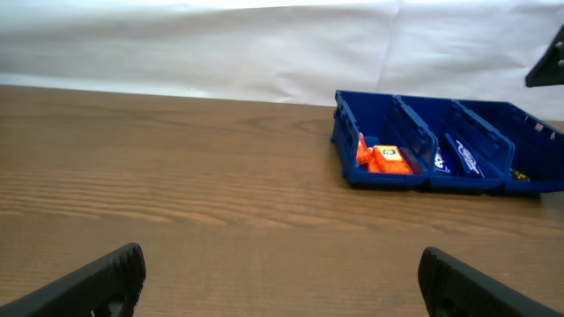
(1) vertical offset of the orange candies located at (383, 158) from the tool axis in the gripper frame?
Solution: down by 0.099m
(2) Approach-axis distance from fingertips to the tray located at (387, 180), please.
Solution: ~0.256m
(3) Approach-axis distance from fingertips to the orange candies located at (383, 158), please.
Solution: ~0.289m
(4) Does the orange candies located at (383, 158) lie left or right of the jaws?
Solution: right
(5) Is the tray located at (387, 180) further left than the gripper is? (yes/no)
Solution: no
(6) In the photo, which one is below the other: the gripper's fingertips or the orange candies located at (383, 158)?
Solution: the gripper's fingertips
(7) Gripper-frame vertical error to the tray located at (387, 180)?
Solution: down by 0.114m
